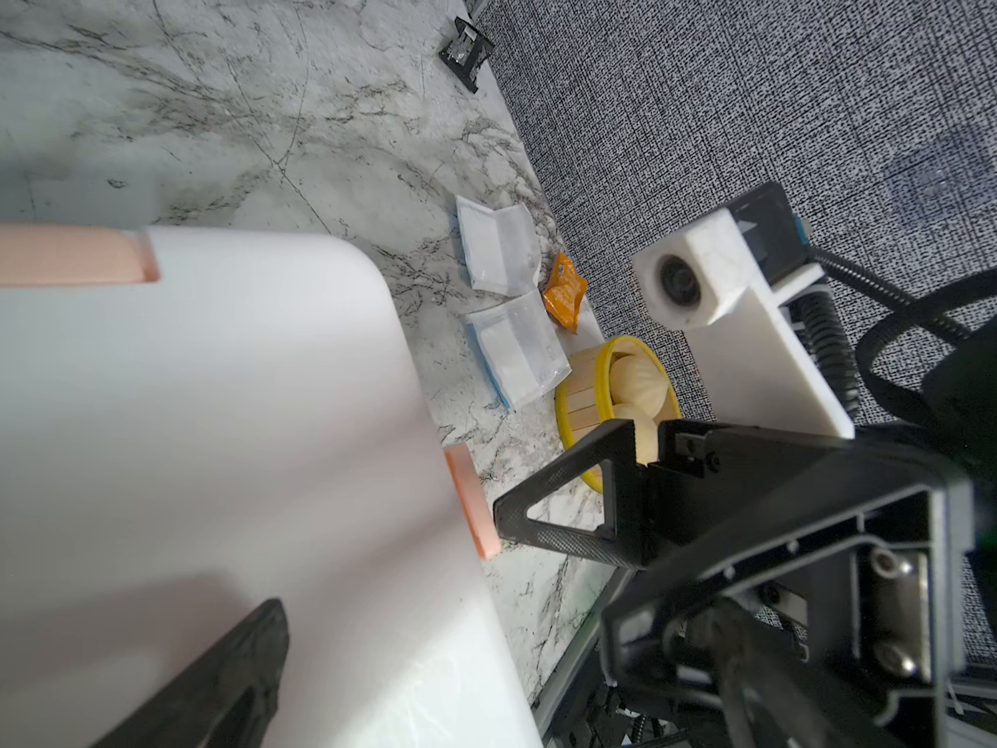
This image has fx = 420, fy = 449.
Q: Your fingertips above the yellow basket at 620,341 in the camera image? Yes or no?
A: no
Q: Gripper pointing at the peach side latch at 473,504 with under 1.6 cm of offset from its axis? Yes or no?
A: no
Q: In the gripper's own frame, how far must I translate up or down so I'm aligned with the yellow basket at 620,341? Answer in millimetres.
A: 84 mm down
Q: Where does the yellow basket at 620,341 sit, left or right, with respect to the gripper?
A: right
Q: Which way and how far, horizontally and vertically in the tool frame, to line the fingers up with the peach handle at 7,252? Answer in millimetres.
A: 103 mm left; 71 mm up
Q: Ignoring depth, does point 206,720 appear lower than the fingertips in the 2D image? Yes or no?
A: yes
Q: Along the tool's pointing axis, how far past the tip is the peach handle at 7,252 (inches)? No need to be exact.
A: 1 in
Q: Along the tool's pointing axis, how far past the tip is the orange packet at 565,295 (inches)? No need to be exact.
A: 17 in
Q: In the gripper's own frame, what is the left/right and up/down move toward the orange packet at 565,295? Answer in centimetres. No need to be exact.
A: 9 cm right; 5 cm down
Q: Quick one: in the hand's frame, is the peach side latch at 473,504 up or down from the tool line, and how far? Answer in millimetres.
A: 27 mm down
